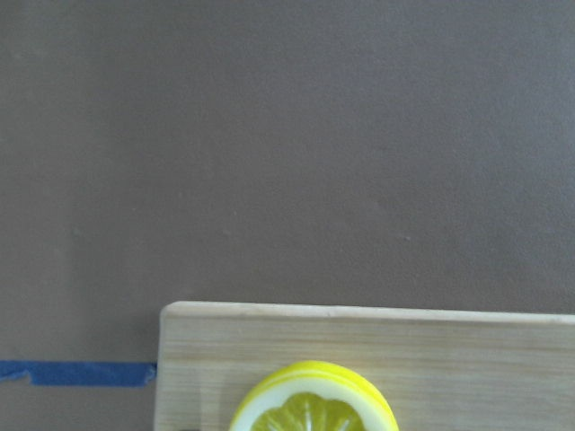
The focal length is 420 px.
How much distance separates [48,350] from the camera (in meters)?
0.18

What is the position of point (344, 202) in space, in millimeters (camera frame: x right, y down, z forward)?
(24, -5, 179)

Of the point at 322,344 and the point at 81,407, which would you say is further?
the point at 81,407

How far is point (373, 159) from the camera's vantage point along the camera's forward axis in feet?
0.59

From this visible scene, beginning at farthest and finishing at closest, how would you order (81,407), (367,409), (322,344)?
1. (81,407)
2. (322,344)
3. (367,409)

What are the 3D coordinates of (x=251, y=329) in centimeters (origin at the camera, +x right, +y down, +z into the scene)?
(-1.4, 4.4, 15.7)

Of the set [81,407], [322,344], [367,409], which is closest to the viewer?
[367,409]

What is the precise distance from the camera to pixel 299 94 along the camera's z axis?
0.18 m

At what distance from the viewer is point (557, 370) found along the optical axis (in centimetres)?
15.0

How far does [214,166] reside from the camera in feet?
0.60

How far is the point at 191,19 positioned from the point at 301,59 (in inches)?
2.14

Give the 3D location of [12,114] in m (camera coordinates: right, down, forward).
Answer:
(-0.128, -0.046, 0.191)

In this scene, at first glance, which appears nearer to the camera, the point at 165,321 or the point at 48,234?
the point at 165,321

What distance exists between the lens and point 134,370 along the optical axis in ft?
0.58

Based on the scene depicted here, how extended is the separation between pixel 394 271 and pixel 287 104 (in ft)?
0.28

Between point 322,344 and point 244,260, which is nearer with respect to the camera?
point 322,344

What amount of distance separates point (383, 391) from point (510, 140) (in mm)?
117

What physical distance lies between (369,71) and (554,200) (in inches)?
3.77

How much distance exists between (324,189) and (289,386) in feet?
0.27

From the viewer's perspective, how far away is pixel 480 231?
175 millimetres

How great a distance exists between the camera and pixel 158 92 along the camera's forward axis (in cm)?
18.8

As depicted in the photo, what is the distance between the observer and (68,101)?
190 millimetres
